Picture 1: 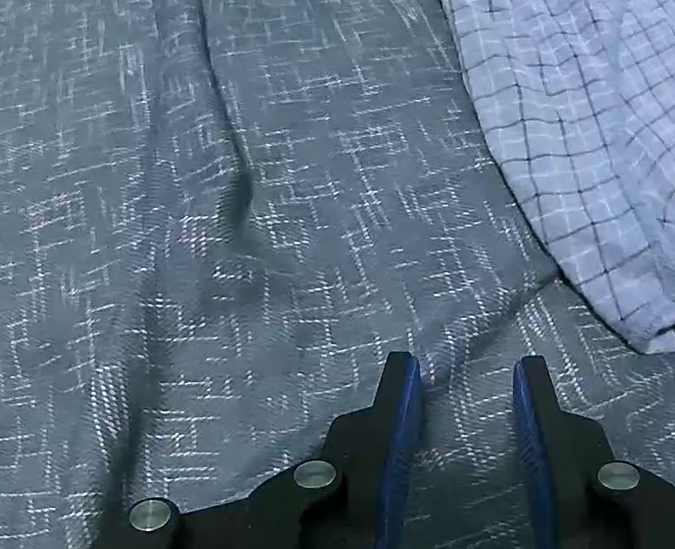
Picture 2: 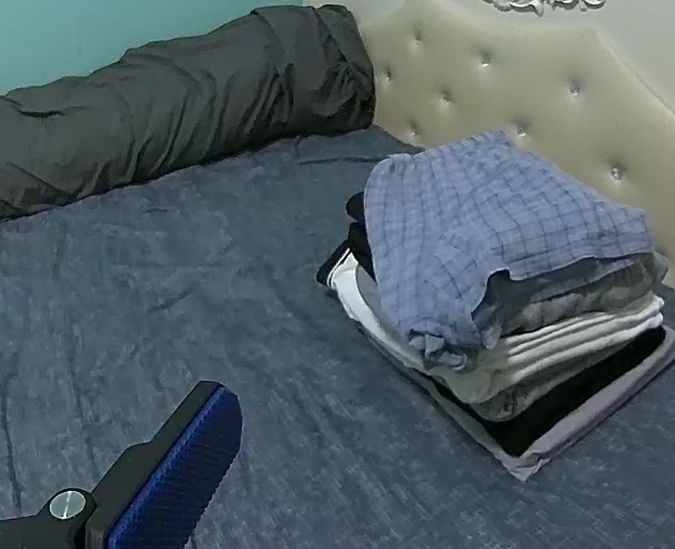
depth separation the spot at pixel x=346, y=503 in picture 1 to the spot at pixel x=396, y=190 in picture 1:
105 millimetres
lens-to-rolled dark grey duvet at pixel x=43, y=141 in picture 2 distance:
992 millimetres
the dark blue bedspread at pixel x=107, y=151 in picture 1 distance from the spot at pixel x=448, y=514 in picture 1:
164 millimetres
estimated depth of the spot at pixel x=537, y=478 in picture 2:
497 millimetres
